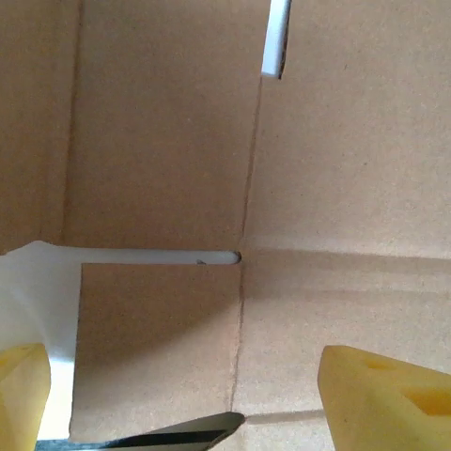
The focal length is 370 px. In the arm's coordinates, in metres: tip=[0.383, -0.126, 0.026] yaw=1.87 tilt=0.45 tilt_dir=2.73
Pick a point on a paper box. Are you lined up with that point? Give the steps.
Paper box: pixel (349, 188)
Going straight down, the gripper lands at: (167, 337)
Gap right in the image ≈ 0.060 m
Gap up in the image ≈ 0.043 m
Image right, in the arm's axes = (cos(yaw), sin(yaw)) = (cos(1.87), sin(1.87)) = (-0.295, 0.956)
Image up, in the arm's axes = (-sin(yaw), cos(yaw)) = (-0.956, -0.295)
Move = gap right * image right + gap up * image up = 0.060 * (-0.295, 0.956) + 0.043 * (-0.956, -0.295) = (-0.059, 0.045) m
Target = tip + move = (0.383, -0.126) + (-0.059, 0.045) = (0.324, -0.081) m
Distance to move = sqrt((-0.059)^2 + 0.045^2) = 0.074 m
Lined up (within 0.02 m)? 0.074 >= 0.02, so no
